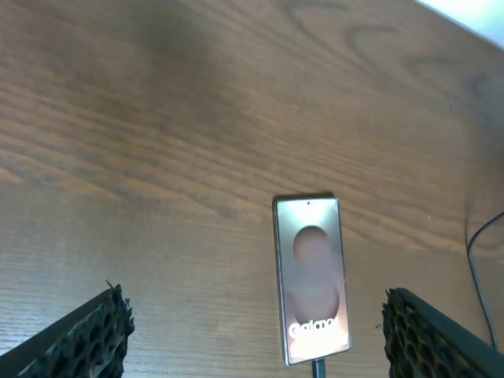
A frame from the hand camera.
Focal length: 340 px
Input: What is the projected distance from the fingertips to the phone near (308, 232) along the approach direction? Roughly is fine.
Output: Around 22 cm
Input: Looking down from my wrist, is the phone near (308, 232) off to my left? (yes/no)
Output: No
